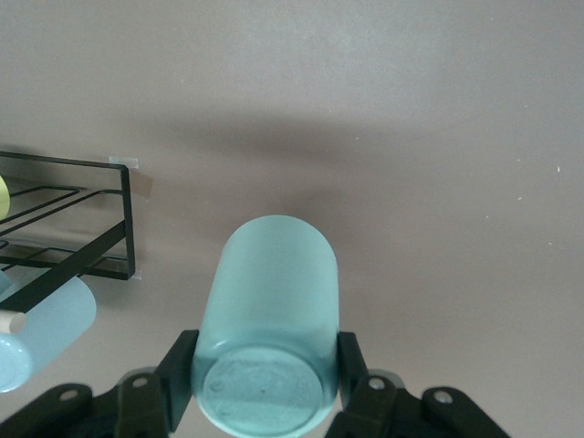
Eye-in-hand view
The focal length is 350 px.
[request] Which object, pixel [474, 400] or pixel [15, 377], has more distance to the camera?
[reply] Pixel [474, 400]
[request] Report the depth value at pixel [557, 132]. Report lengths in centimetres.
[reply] 32.8 centimetres
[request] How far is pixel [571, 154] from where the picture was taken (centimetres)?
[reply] 33.5 centimetres
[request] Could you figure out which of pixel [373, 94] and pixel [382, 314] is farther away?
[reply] Pixel [382, 314]
